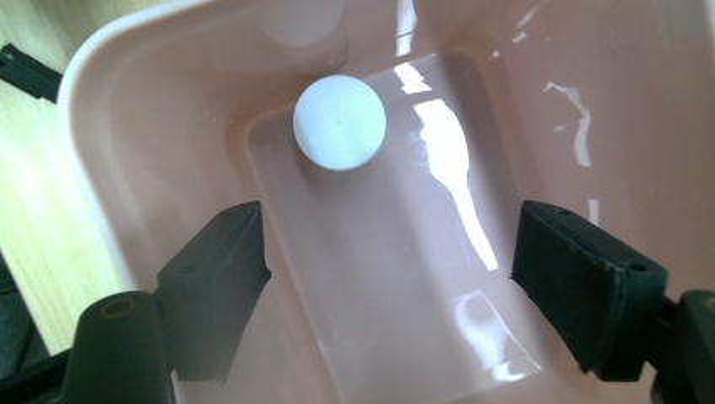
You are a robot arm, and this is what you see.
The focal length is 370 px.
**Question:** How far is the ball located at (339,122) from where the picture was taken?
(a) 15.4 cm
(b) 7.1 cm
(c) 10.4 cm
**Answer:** a

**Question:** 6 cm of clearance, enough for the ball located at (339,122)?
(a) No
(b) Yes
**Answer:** b

